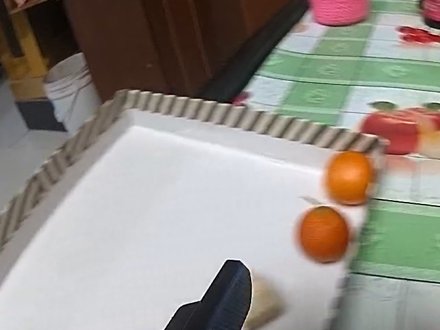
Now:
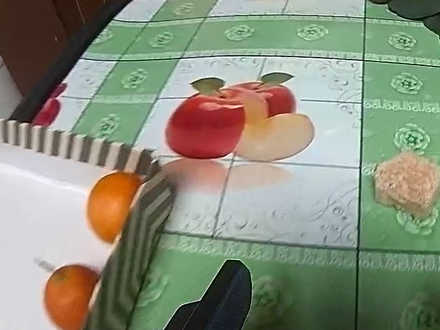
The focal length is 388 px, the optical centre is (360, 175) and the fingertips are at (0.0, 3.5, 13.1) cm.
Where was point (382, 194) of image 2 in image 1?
out of view
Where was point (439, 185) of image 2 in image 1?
out of view
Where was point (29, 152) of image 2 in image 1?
[250, 134]
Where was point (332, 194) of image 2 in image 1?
out of view
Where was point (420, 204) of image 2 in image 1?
out of view
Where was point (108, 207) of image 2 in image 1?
[349, 174]
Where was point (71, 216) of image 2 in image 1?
[295, 187]
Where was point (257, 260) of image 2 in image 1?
out of view
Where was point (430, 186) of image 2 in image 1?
out of view
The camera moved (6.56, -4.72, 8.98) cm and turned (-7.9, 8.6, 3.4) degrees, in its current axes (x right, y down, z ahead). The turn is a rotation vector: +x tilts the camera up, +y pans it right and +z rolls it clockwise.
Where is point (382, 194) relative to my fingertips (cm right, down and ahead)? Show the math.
Match in image 1: out of view, so can't triangulate
Depth: about 18.4 cm
Right of the camera = (x - centre x) * depth / focal length = (382 - 360) * 18.4 / 388 = 1.0 cm
Down from the camera = (y - centre y) * depth / focal length = (194 - 175) * 18.4 / 388 = 0.9 cm
From the fingertips = (right, down, depth) - fingertips = (1.0, 0.9, 18.4) - (0.0, 3.5, 13.1) = (1.0, -2.6, 5.3) cm
Between the fingers? no
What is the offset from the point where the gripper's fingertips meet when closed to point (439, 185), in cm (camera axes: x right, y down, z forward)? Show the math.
Match in image 1: out of view, so can't triangulate
Depth: about 17.7 cm
Right of the camera = (x - centre x) * depth / focal length = (439 - 360) * 17.7 / 388 = 3.6 cm
Down from the camera = (y - centre y) * depth / focal length = (185 - 175) * 17.7 / 388 = 0.5 cm
From the fingertips = (right, down, depth) - fingertips = (3.6, 0.5, 17.7) - (0.0, 3.5, 13.1) = (3.6, -3.0, 4.6) cm
Between the fingers? no
